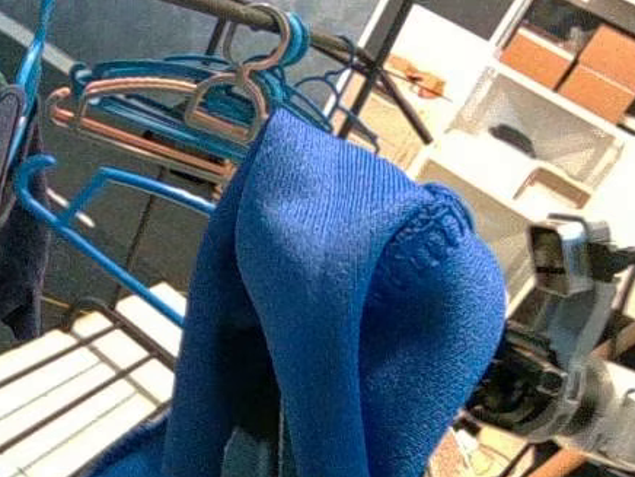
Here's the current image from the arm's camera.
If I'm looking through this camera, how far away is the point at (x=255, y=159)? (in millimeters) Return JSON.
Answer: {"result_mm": 96}
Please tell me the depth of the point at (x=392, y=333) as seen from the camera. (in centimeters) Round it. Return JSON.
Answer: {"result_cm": 7}
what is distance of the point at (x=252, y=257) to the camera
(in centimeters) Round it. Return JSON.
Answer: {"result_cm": 8}
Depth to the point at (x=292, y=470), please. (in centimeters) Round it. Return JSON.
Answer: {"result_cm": 7}
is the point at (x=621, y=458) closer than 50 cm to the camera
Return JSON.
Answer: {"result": true}
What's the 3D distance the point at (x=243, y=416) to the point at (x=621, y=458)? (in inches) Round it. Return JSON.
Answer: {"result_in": 16}
